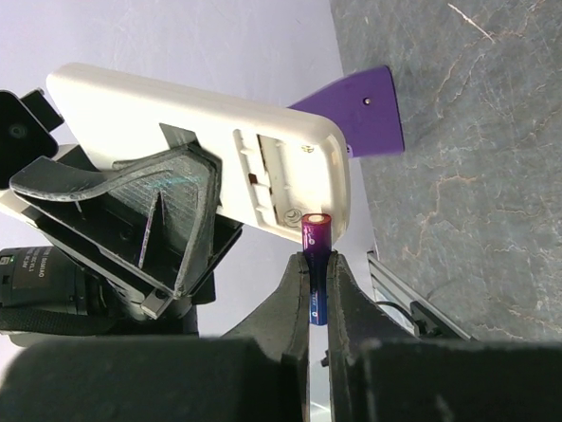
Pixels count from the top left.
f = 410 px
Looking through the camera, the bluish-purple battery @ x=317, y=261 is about 5 inches away.
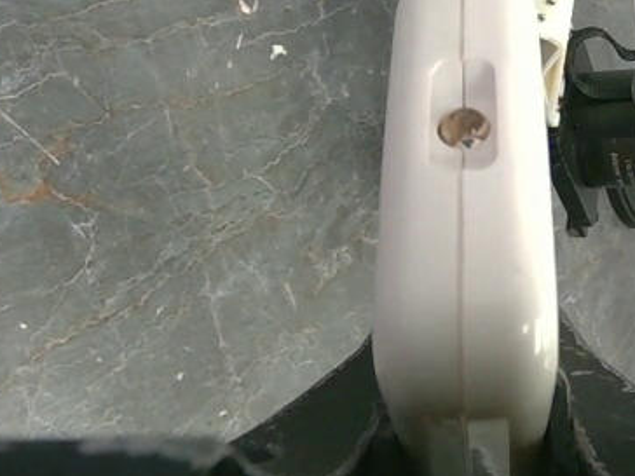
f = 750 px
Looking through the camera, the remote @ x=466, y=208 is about 3 inches away.
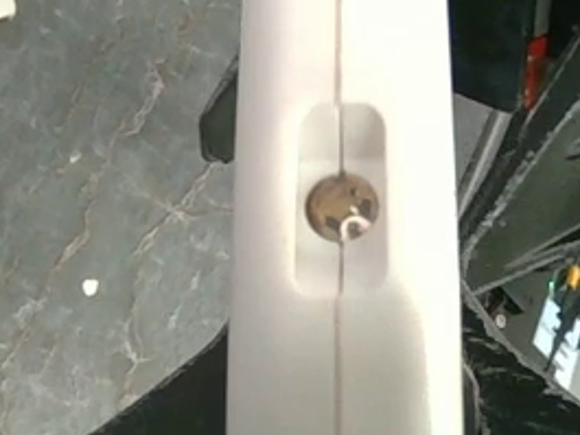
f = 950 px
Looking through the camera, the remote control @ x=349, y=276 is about 3 inches away.
